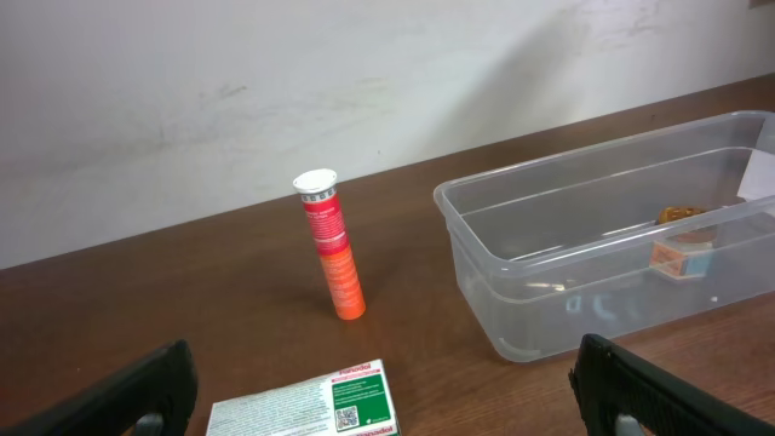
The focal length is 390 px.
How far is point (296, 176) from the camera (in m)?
0.62
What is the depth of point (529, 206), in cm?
36.6
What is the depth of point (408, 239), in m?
0.46
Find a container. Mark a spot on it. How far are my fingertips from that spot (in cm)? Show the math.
Where the fingertips would meet: pixel (384, 358), depth ≈ 9.5 cm
Container: pixel (555, 230), depth ≈ 38.6 cm
Forward = object depth - fingertip depth = 38.6 - 9.5 = 29.1 cm
Right of the fingertips ≈ 16.5 cm
Down from the fingertips ≈ -2.2 cm
Total distance = √(forward² + right² + down²) = √(29.1² + 16.5² + (-2.2)²) = 33.5 cm
